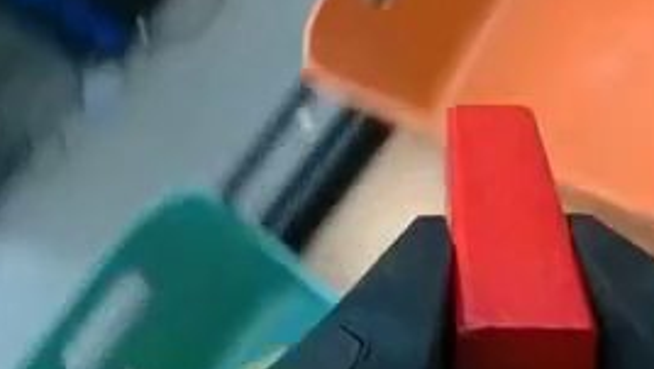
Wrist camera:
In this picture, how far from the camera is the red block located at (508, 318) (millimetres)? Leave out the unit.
85
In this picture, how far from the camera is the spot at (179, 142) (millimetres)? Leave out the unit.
2036
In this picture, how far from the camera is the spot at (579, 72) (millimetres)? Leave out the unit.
320
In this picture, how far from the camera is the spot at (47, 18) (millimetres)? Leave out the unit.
2242
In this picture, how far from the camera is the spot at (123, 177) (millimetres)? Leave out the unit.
2123
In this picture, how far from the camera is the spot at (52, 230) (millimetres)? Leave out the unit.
2210
